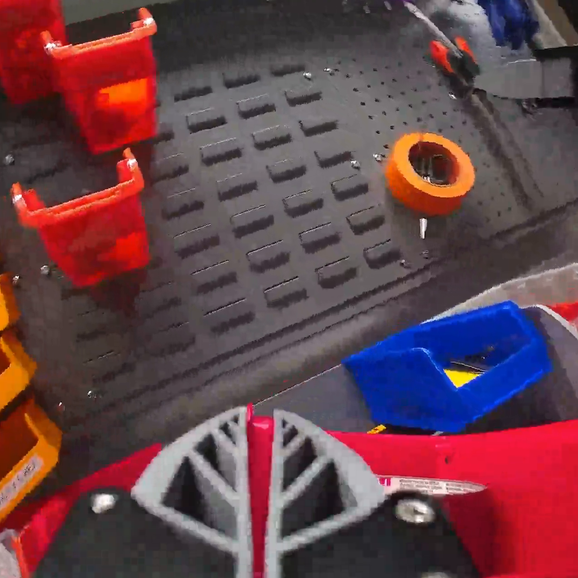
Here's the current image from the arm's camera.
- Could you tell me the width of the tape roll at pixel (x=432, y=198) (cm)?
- Maybe 11.1 cm.
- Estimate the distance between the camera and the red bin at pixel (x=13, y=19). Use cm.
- The red bin at pixel (x=13, y=19) sits about 39.6 cm away.
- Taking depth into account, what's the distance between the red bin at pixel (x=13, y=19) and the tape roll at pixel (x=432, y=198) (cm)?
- About 51.2 cm.
